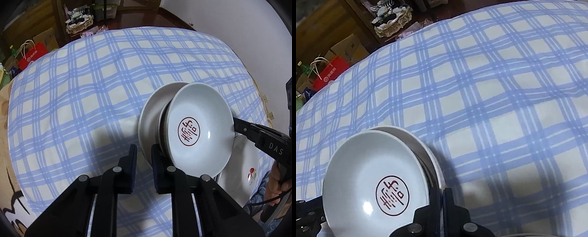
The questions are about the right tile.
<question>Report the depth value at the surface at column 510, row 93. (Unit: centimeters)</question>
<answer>19.3cm</answer>
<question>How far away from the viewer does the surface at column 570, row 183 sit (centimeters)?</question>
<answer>12.6cm</answer>
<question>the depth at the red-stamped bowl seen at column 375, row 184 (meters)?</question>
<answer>0.163m</answer>
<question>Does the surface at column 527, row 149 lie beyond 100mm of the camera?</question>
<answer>Yes</answer>
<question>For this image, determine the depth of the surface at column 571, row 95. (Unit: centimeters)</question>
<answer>16.7cm</answer>
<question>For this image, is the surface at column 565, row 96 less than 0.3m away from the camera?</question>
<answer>Yes</answer>
